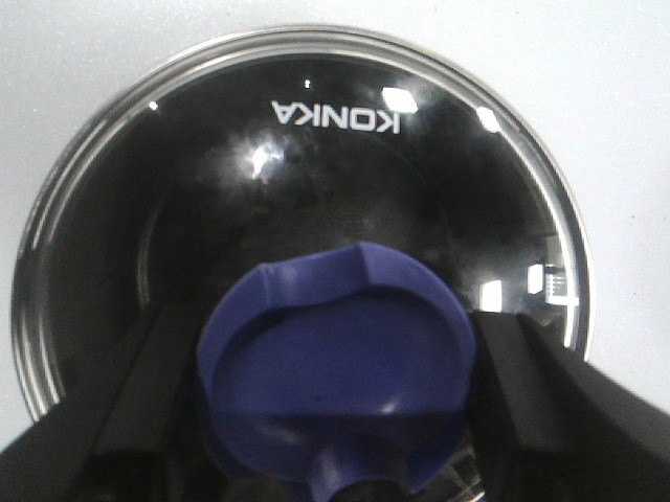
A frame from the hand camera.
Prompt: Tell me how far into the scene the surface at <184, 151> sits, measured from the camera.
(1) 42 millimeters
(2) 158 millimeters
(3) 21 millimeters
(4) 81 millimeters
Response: (2) 158 millimeters

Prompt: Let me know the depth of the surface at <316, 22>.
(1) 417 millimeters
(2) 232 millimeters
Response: (2) 232 millimeters

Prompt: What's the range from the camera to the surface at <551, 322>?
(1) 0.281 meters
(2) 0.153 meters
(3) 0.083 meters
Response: (2) 0.153 meters

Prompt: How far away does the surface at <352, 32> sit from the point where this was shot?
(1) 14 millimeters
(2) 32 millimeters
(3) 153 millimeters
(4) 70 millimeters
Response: (3) 153 millimeters

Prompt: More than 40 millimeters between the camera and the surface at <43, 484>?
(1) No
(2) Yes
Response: (2) Yes

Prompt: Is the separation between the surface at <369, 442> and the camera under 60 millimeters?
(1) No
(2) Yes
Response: (1) No

